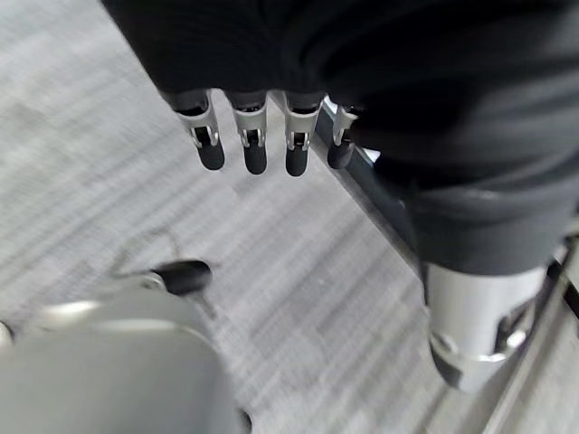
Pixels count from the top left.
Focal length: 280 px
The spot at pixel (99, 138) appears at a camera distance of 23.1 in.
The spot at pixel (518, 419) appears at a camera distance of 32.4 in.
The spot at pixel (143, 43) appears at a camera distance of 2.8 in.
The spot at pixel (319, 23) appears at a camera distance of 2.0 in.
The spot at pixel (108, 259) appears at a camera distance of 22.0 in.
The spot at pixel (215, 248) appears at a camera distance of 24.6 in.
